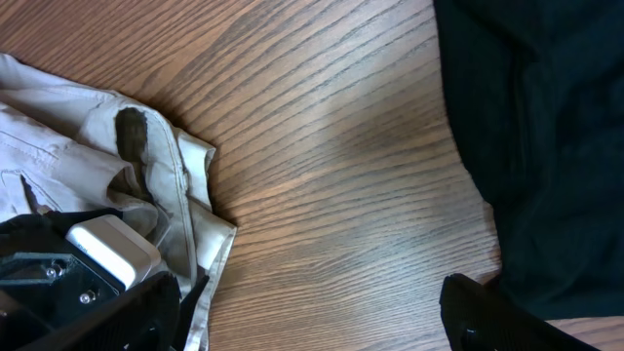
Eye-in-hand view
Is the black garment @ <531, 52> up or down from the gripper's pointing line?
up
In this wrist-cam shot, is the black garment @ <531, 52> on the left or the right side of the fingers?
right
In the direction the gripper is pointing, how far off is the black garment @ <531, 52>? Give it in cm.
9.5
